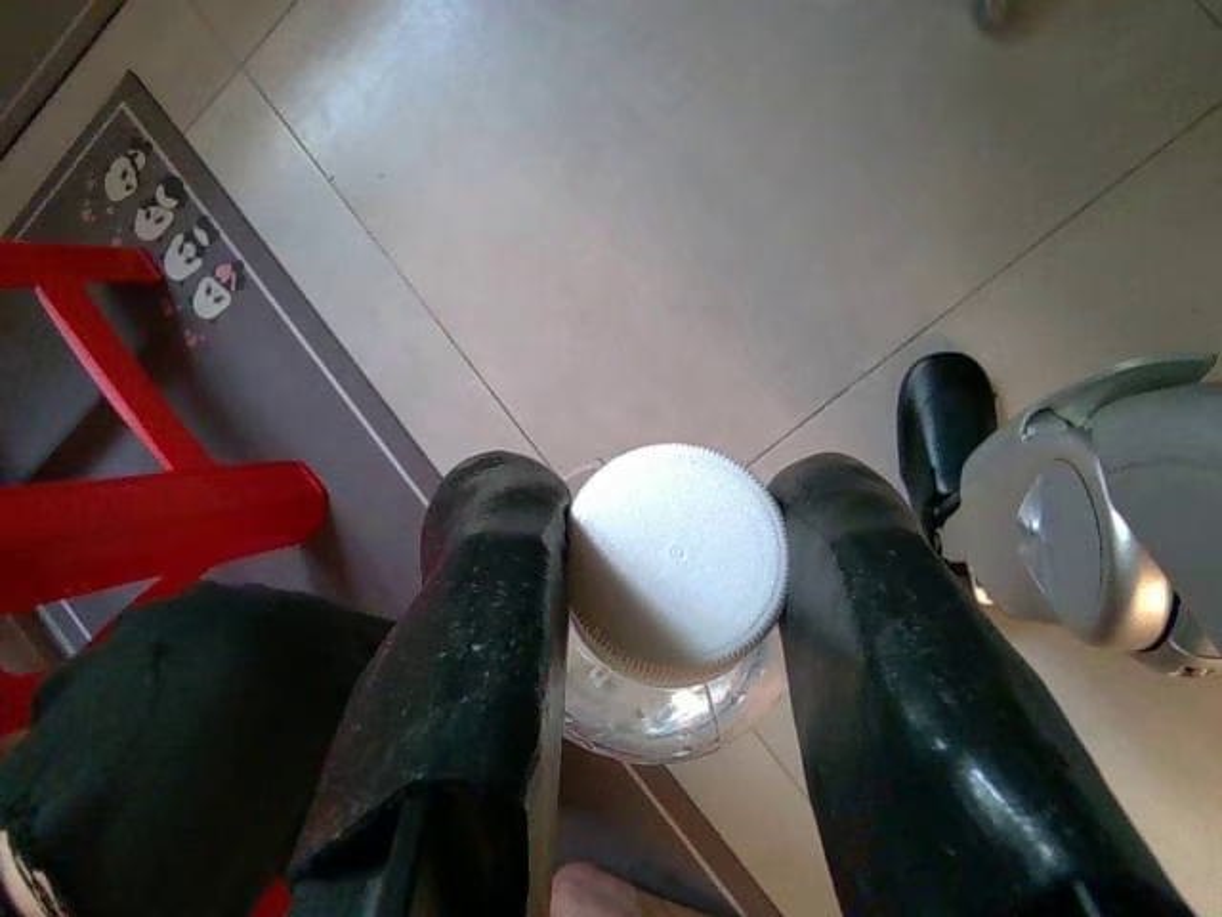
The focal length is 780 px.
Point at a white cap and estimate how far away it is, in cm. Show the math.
Location: (676, 535)
Endpoints: (678, 446), (678, 684)
Apparent size = 684 − 446 = 238 px
Real size ≈ 2.8 cm
Depth = focal length × real size / apparent size = 780 × 2.8 / 238 = 9.2 cm
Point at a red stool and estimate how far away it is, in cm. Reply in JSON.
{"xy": [222, 524], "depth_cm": 64.9}
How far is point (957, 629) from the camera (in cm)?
6.2
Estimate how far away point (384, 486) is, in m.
0.73
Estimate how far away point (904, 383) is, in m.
0.61
